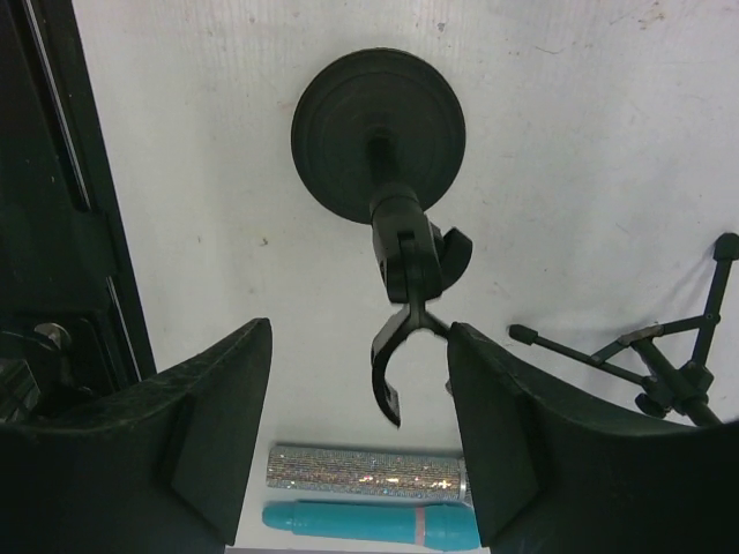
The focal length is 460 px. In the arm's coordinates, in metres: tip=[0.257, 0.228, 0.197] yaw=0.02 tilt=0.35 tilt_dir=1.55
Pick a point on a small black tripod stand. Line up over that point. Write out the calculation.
Small black tripod stand: at (671, 389)
Where the gripper would land: (357, 170)
Offset right in the image ≈ 0.222 m
Offset up in the image ≈ -0.135 m
Image right, in the arm's axes = (cos(yaw), sin(yaw)) = (cos(0.02), sin(0.02)) = (1.000, 0.020)
Image up, in the arm's axes = (-sin(yaw), cos(yaw)) = (-0.020, 1.000)
Move = offset right × image right + offset up × image up = 0.222 × (1.000, 0.020) + (-0.135) × (-0.020, 1.000) = (0.225, -0.131) m
New position = tip + move = (0.257, 0.228) + (0.225, -0.131) = (0.482, 0.097) m
Distance to move = √(0.225² + (-0.131)²) = 0.260 m
Lined up already (within 0.02 m)? 0.260 ≥ 0.02, so no
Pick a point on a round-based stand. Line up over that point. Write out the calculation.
Round-based stand: at (378, 92)
Where the gripper would land: (357, 170)
Offset right in the image ≈ 0.013 m
Offset up in the image ≈ 0.049 m
Image right, in the arm's axes = (cos(yaw), sin(yaw)) = (cos(0.02), sin(0.02)) = (1.000, 0.020)
Image up, in the arm's axes = (-sin(yaw), cos(yaw)) = (-0.020, 1.000)
Move = offset right × image right + offset up × image up = 0.013 × (1.000, 0.020) + 0.049 × (-0.020, 1.000) = (0.012, 0.049) m
New position = tip + move = (0.257, 0.228) + (0.012, 0.049) = (0.269, 0.277) m
Distance to move = √(0.012² + 0.049²) = 0.050 m
Lined up already (within 0.02 m)? 0.050 ≥ 0.02, so no
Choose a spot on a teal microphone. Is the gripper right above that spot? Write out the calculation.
Teal microphone: at (437, 525)
Where the gripper would land: (357, 170)
Offset right in the image ≈ 0.084 m
Offset up in the image ≈ -0.375 m
Image right, in the arm's axes = (cos(yaw), sin(yaw)) = (cos(0.02), sin(0.02)) = (1.000, 0.020)
Image up, in the arm's axes = (-sin(yaw), cos(yaw)) = (-0.020, 1.000)
Move = offset right × image right + offset up × image up = 0.084 × (1.000, 0.020) + (-0.375) × (-0.020, 1.000) = (0.091, -0.373) m
New position = tip + move = (0.257, 0.228) + (0.091, -0.373) = (0.348, -0.145) m
Distance to move = √(0.091² + (-0.373)²) = 0.384 m
Lined up (within 0.02 m)? 0.384 ≥ 0.02, so no
